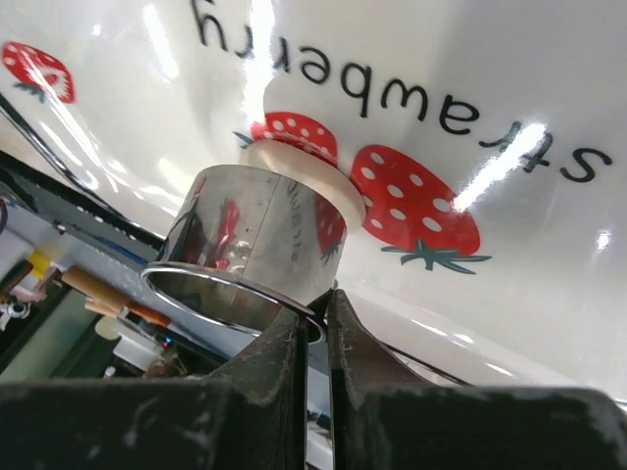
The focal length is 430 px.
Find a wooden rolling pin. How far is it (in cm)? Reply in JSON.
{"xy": [105, 296], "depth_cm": 68.6}
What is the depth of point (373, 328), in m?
0.262
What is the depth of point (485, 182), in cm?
11.4
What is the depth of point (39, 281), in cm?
80.5
